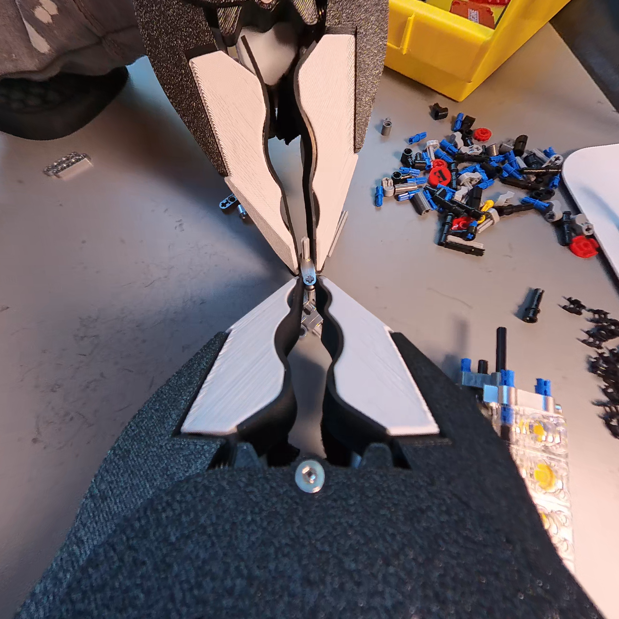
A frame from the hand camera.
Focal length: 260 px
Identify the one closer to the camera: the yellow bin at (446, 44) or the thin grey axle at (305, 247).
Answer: the thin grey axle
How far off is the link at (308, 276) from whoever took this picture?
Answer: about 145 millimetres
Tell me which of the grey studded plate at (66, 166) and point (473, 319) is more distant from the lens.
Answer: the grey studded plate at (66, 166)
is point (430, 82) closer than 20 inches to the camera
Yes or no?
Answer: yes
